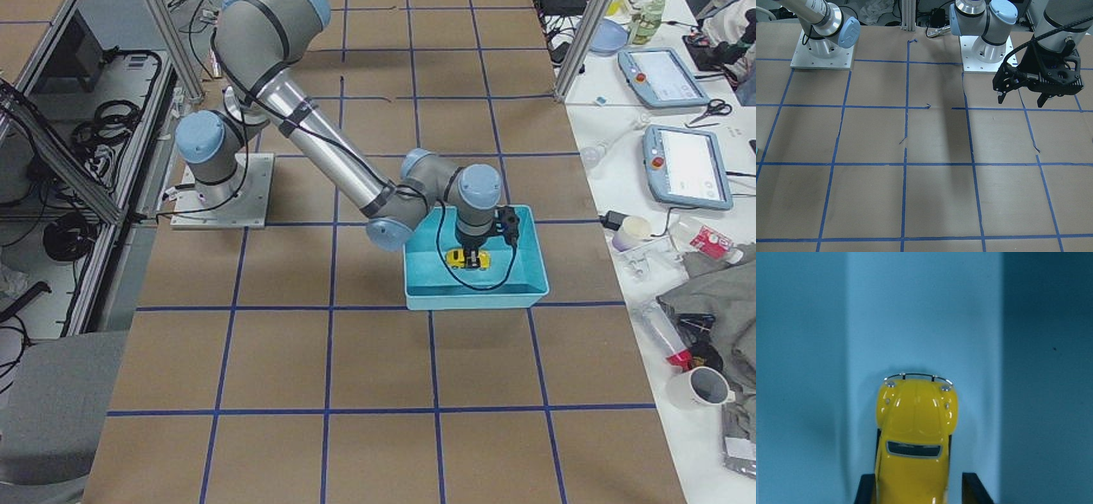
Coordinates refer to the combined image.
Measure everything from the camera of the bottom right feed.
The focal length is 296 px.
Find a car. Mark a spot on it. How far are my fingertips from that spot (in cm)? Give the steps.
Where the fingertips would meet: at (918, 492), depth ≈ 16.0 cm
Car: at (914, 447), depth ≈ 15.3 cm
Forward = object depth - fingertip depth = 15.3 - 16.0 = -0.7 cm
Right of the fingertips ≈ -0.3 cm
Down from the fingertips ≈ -2.6 cm
Distance = √(forward² + right² + down²) = √((-0.7)² + (-0.3)² + (-2.6)²) = 2.7 cm
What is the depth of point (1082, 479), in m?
0.182
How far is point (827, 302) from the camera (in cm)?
18.8
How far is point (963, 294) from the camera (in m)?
0.182
